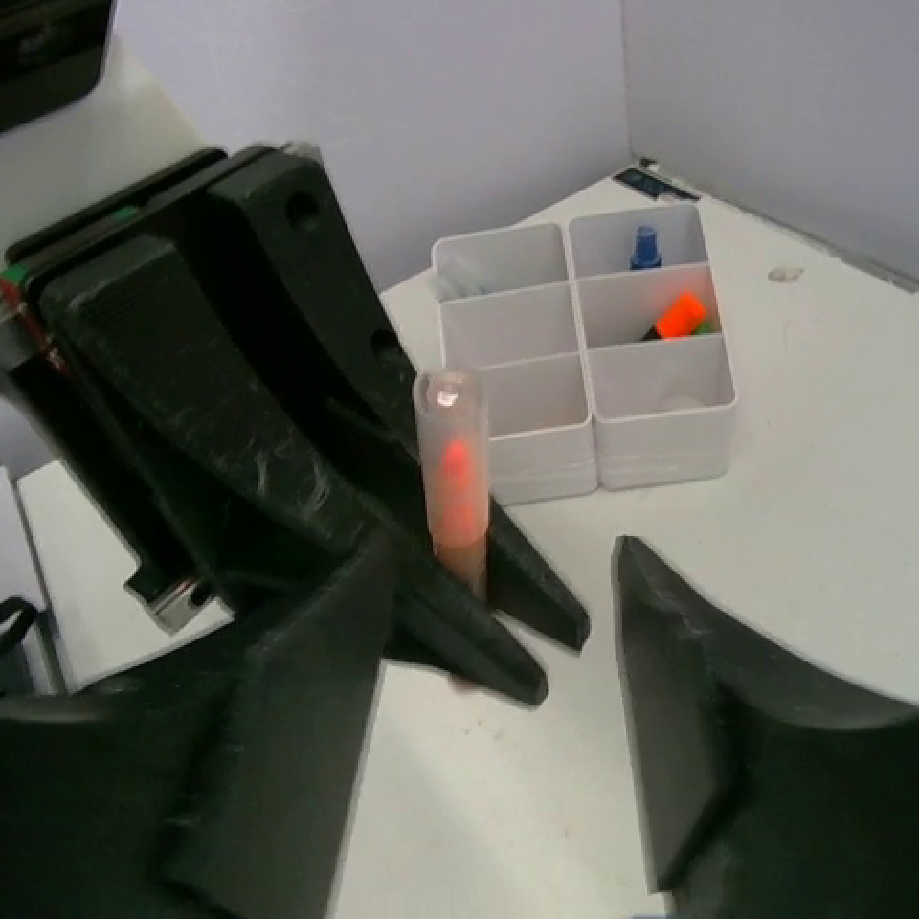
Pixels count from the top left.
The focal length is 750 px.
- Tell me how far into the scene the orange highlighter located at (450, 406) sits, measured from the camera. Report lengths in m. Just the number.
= 0.127
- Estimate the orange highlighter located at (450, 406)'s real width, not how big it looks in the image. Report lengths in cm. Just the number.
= 1.3
